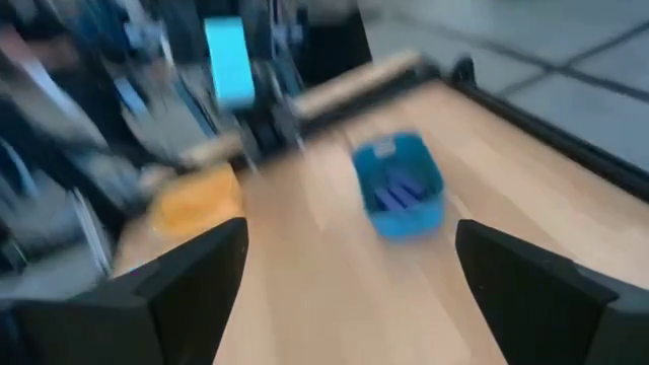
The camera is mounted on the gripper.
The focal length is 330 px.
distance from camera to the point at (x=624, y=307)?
5.7 cm.

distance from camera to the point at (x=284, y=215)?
53.3 cm.

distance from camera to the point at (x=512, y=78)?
202.4 cm.

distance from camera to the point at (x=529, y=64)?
207.8 cm.

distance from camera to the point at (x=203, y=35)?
31.6 cm.

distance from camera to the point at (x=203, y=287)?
7.5 cm.

